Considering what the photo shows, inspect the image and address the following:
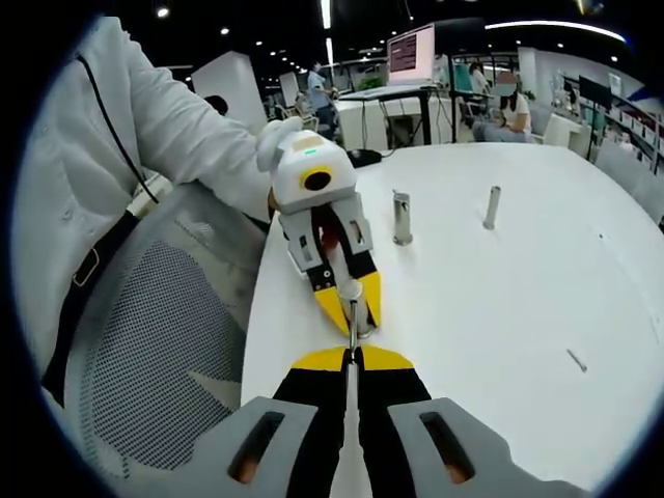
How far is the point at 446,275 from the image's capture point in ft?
0.739

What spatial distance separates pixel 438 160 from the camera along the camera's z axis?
0.461 metres

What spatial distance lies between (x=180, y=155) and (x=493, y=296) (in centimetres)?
42.7

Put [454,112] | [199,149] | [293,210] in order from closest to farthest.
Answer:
[293,210], [199,149], [454,112]

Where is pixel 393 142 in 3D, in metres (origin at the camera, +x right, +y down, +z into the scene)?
(0.542, -1.192, 2.170)

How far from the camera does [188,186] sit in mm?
249

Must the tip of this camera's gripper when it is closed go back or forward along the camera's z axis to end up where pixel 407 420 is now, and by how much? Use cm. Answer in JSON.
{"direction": "back", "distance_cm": 8.0}

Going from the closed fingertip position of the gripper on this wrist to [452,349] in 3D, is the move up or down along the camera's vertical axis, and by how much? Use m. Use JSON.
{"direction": "down", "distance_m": 0.025}

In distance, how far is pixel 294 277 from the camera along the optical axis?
0.269 m

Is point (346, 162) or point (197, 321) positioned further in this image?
point (197, 321)

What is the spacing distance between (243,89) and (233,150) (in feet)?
16.223

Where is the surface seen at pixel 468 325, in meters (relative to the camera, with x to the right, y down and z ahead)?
(0.118, 0.071, 0.177)

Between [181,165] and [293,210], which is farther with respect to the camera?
[181,165]

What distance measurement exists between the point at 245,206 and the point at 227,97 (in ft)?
14.374

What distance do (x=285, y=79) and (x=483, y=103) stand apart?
4845 millimetres

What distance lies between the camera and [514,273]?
0.662 ft

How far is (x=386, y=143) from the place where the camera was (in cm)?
184.7

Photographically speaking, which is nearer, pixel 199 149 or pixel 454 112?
pixel 199 149

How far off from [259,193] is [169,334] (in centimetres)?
21.7

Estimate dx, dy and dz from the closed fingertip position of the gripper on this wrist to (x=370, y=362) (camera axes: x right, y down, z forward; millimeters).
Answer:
(8, -11, -35)

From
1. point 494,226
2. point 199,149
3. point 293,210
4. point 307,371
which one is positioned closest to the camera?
point 307,371

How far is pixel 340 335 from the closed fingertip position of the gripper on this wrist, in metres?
0.077

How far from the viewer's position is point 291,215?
0.202m

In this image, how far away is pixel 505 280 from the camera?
199 mm

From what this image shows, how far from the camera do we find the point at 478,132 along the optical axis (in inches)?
59.33

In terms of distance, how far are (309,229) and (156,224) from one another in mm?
203

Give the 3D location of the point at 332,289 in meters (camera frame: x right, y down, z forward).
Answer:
(-0.010, 0.034, 0.187)
